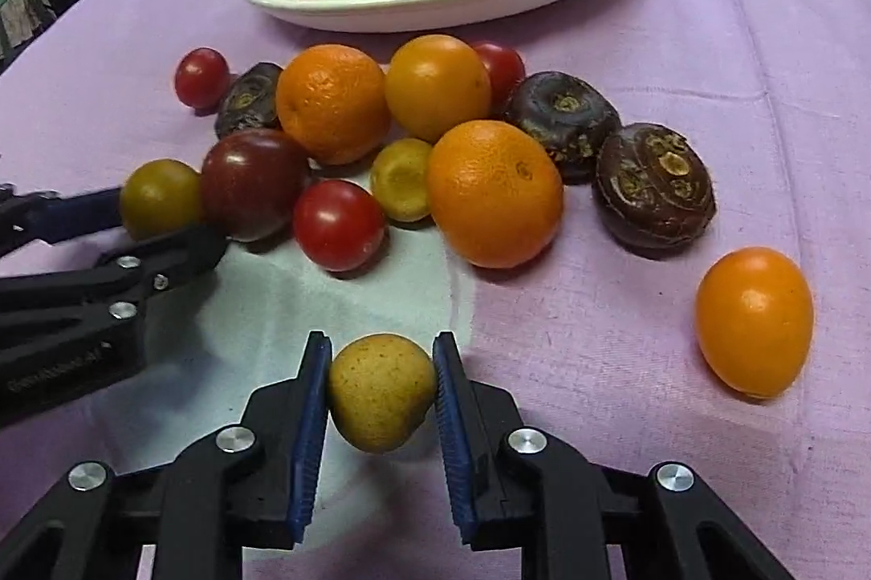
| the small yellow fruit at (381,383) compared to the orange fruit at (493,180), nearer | the small yellow fruit |
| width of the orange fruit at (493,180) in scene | 38 millimetres |
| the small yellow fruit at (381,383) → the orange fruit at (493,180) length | 60 millimetres |
